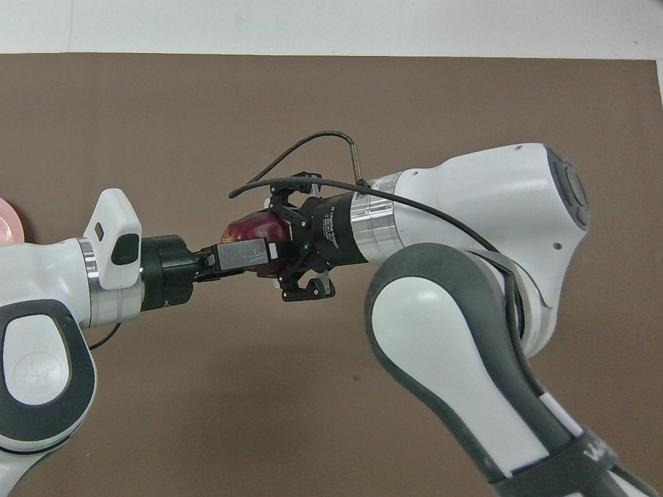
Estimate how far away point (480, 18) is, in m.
0.953
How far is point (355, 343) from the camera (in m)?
0.859
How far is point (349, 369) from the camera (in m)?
0.851
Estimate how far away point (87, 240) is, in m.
0.461
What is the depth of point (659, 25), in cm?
95.3
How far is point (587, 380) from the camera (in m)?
0.852
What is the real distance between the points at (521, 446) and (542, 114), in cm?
82.3
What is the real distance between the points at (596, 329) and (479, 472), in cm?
32.8
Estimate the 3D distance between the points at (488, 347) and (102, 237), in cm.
33.0
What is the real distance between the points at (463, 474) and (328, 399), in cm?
25.9
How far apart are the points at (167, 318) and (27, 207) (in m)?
0.329
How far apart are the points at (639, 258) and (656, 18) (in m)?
0.484
